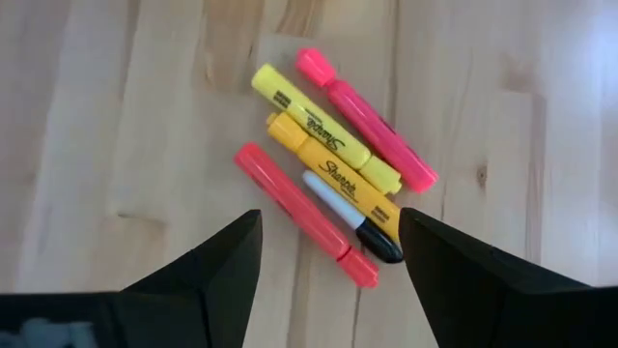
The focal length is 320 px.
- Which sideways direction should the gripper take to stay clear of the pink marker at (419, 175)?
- Left
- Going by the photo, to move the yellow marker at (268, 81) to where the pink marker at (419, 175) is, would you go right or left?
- Right
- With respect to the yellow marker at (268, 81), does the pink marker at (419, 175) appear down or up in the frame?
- Down
